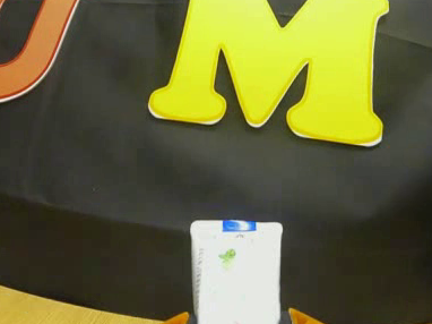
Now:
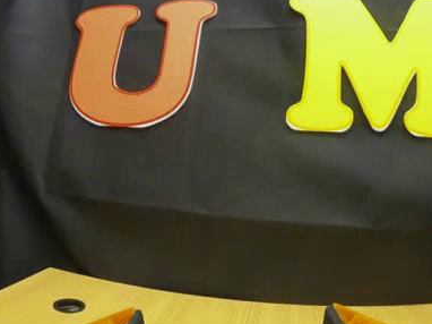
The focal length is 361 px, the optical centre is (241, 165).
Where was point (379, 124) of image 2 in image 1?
[256, 118]
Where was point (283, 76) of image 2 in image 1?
[154, 57]
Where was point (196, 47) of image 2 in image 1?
[68, 20]
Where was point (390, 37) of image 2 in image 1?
[283, 23]
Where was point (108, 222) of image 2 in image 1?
out of view
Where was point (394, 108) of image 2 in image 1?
[276, 101]
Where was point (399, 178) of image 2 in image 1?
[276, 184]
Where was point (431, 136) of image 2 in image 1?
[318, 138]
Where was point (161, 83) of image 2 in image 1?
[24, 56]
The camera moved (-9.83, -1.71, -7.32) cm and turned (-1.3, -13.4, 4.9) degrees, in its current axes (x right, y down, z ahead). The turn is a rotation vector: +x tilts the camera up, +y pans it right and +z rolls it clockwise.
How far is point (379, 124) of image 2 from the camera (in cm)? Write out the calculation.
Match in image 1: (256, 118)
Lens distortion: too large to triangulate
Estimated depth ≈ 55.4 cm
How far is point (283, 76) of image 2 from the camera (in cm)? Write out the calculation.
Match in image 1: (154, 57)
Lens distortion: too large to triangulate
Estimated depth ≈ 58.2 cm
